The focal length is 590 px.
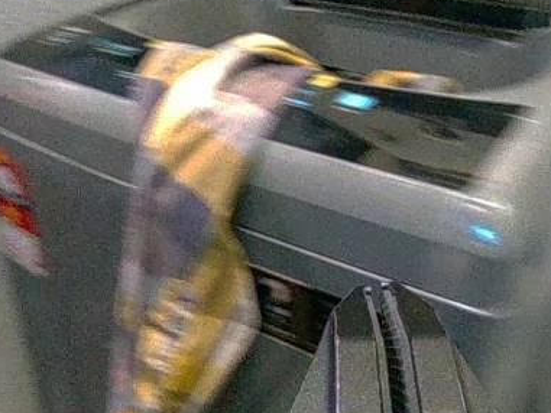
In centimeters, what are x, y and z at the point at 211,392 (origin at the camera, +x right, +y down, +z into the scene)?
(-4.0, 11.7, 36.7)

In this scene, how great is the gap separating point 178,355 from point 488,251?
0.190m

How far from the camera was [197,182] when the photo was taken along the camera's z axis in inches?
13.37

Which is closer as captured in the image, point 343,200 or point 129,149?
point 343,200

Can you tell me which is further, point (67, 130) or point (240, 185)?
point (67, 130)

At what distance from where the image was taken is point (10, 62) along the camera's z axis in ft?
1.552

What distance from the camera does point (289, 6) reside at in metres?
0.704

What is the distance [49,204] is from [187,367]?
188 mm

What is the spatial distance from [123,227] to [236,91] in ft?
0.417

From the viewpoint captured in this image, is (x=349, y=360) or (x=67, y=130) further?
(x=67, y=130)

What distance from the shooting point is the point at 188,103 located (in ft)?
1.152

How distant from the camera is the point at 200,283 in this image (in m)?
0.335

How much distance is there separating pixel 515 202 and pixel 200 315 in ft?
0.603

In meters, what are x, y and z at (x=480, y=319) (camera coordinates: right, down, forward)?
(0.099, 0.055, 0.274)

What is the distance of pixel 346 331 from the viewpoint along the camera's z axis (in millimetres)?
87

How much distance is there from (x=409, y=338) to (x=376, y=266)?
0.213 meters

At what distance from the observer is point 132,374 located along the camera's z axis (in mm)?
380

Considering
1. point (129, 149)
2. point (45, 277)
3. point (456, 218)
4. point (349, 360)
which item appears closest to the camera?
point (349, 360)

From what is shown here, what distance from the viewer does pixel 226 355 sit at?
0.351 meters

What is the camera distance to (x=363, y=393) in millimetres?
75

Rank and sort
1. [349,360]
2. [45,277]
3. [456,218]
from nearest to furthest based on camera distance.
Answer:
1. [349,360]
2. [456,218]
3. [45,277]

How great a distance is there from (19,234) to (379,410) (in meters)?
0.488

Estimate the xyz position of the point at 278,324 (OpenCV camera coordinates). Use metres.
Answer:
(0.002, 0.070, 0.348)
